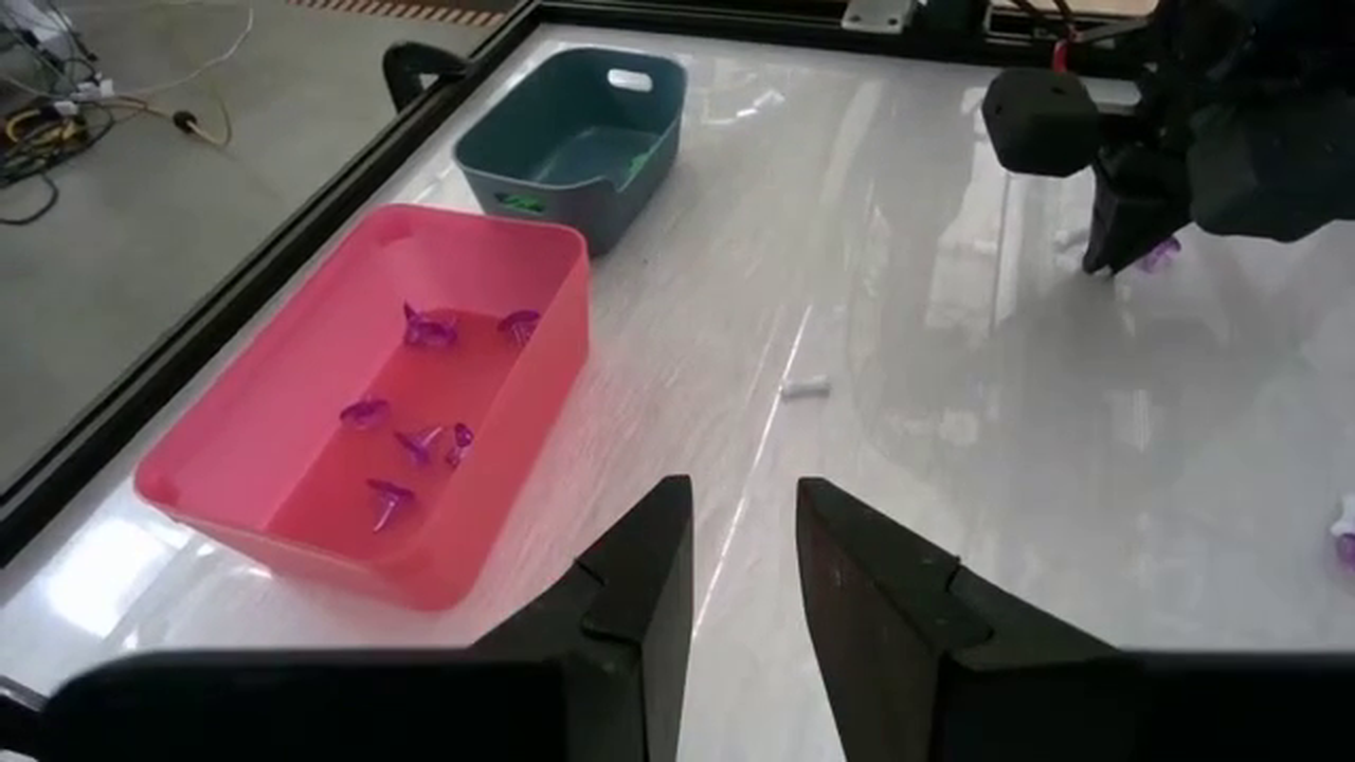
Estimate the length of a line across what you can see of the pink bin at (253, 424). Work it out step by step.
Actual size ≈ 13.6 cm
Edge pixels: (270, 320), (538, 457)
Size in pixels = √((538 - 270)² + (457 - 320)²) = 301 px
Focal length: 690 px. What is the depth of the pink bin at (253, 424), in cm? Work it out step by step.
Distance = focal length × actual size / size in pixels = 690 × 13.6 / 301 = 31.2 cm
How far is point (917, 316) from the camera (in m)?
0.375
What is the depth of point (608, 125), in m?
0.497
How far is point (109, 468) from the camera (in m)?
0.344
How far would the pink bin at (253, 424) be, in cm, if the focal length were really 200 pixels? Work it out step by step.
Distance = focal length × actual size / size in pixels = 200 × 13.6 / 301 = 9.0 cm
